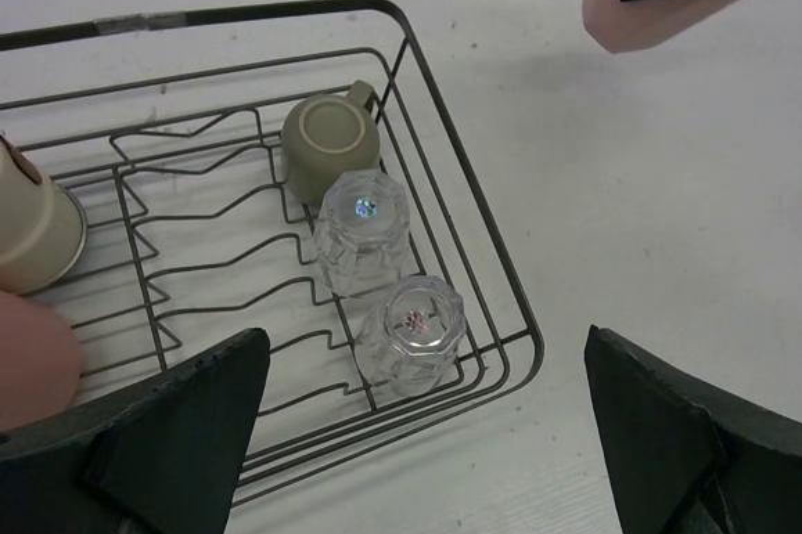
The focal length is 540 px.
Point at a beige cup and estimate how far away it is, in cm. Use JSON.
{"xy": [330, 133], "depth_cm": 32.6}
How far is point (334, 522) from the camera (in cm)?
32.8
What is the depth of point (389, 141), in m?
0.42
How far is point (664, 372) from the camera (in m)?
0.10
